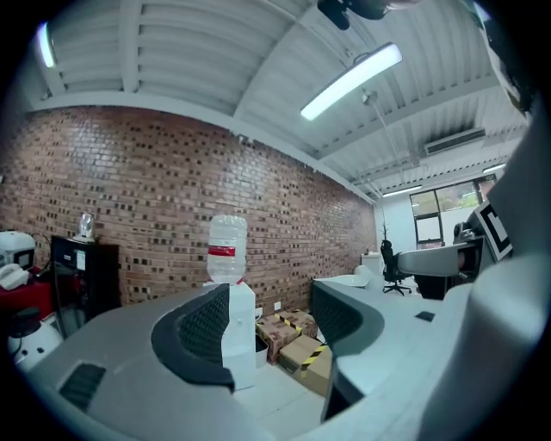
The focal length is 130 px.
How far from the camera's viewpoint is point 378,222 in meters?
4.278

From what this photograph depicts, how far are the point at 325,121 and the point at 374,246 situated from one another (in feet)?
14.179

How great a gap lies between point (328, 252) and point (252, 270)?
1437 mm

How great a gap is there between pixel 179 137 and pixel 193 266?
4.239 ft

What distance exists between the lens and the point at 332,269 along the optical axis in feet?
7.119

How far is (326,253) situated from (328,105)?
6.903 feet

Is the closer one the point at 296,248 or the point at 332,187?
the point at 296,248

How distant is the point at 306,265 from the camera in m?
1.787

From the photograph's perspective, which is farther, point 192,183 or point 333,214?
point 333,214

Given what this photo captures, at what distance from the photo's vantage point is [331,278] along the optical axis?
2.047 m

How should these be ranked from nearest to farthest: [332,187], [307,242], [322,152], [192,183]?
[192,183] < [307,242] < [322,152] < [332,187]

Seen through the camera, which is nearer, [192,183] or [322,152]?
[192,183]

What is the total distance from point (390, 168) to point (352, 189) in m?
1.192

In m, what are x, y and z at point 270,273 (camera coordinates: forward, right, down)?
(1.443, -0.045, 0.629)

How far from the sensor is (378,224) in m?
4.266

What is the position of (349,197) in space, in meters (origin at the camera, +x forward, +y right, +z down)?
(3.082, 1.957, -0.567)

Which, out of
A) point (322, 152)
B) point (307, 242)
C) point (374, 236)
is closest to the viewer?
point (307, 242)

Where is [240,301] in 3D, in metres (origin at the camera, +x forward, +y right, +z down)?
(0.671, -0.198, 0.481)

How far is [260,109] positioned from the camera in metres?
1.525

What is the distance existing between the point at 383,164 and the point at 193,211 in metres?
4.042

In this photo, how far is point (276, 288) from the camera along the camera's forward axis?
4.792 ft

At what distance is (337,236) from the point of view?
2389mm

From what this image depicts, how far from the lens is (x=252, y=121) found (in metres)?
1.733
